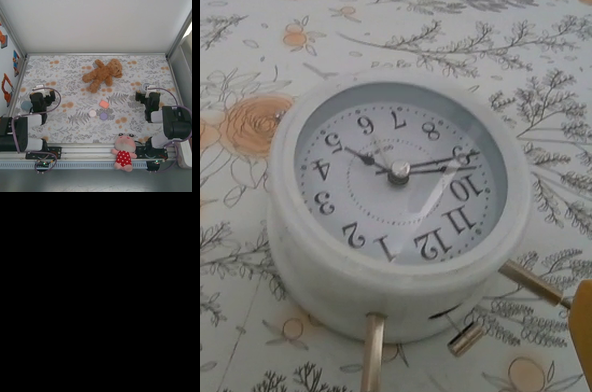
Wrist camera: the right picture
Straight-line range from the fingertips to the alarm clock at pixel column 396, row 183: 47 mm.
